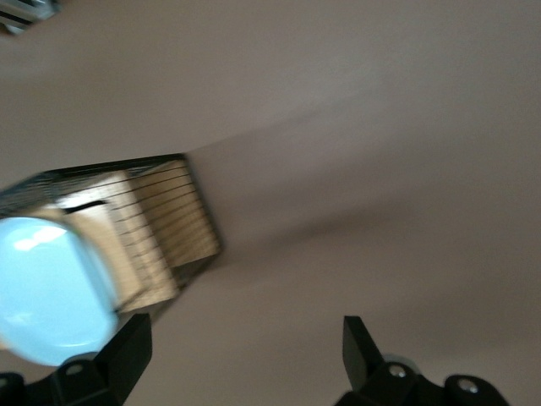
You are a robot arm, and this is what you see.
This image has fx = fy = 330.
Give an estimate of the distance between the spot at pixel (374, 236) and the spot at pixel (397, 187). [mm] About 75 mm apart.
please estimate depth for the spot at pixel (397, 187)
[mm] Approximately 442 mm.
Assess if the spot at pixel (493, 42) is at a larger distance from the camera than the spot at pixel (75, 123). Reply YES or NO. NO
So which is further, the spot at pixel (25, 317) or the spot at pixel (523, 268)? The spot at pixel (523, 268) is further.
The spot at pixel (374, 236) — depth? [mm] That's 462 mm.
